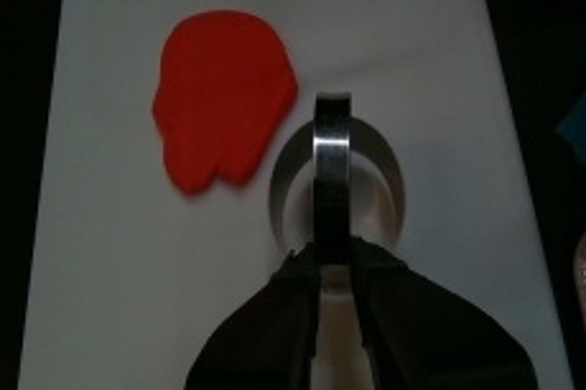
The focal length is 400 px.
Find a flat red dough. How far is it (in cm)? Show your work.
Position in the image: (222, 103)
Edge pixels: (153, 113), (295, 83)
Size in pixels = √((295 − 153)² + (113 − 83)²) = 145 px
Actual size ≈ 8.5 cm
Distance = focal length × actual size ÷ size in pixels = 400 × 8.5 ÷ 145 = 23.4 cm
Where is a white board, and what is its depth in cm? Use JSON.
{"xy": [115, 271], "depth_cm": 22.2}
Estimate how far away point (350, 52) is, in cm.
22.7
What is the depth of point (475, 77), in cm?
20.5
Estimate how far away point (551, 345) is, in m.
0.166
